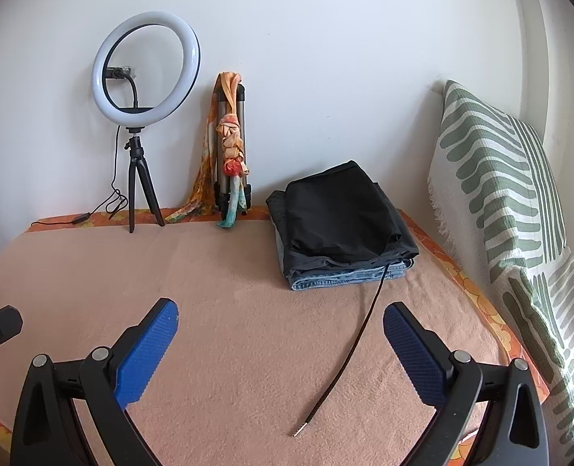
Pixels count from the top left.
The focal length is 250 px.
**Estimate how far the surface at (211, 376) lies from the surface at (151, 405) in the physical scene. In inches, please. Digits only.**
3.2

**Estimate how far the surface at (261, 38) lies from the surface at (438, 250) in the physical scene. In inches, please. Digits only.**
25.2

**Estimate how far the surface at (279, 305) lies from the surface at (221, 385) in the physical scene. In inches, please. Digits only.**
5.9

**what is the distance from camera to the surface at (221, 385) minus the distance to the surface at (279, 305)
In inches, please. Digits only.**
-4.7

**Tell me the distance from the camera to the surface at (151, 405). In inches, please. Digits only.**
7.7

